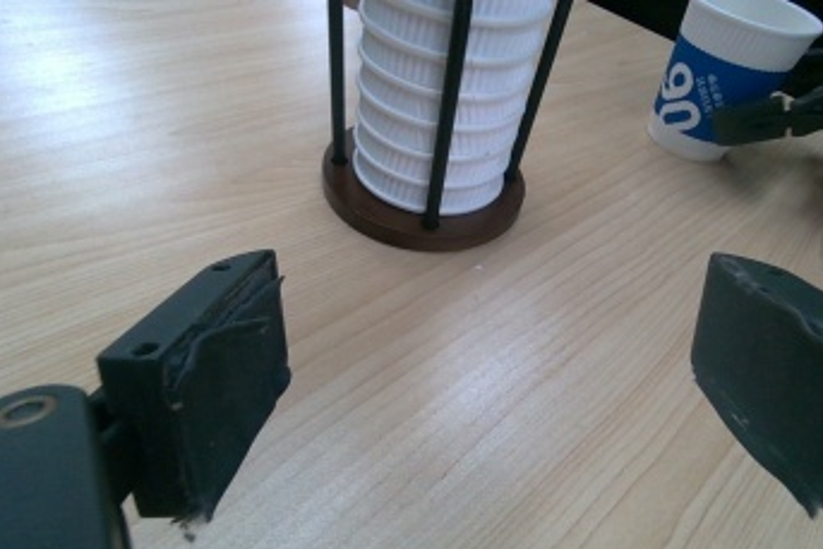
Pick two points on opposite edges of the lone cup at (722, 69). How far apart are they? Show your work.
Actual span ≈ 6.1 cm
Endpoints: (680, 35), (759, 98)
Apparent span = √((759 − 680)² + (98 − 35)²) = 101 px
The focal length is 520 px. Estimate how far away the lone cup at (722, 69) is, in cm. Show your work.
Distance from the camera = focal length × actual span ÷ apparent span = 520 × 6.1 ÷ 101 = 31.4 cm
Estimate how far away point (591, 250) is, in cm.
27.1
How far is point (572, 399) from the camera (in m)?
0.205
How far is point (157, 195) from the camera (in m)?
0.245
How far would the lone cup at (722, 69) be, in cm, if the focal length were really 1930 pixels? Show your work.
Distance from the camera = focal length × actual span ÷ apparent span = 1930 × 6.1 ÷ 101 = 116.6 cm
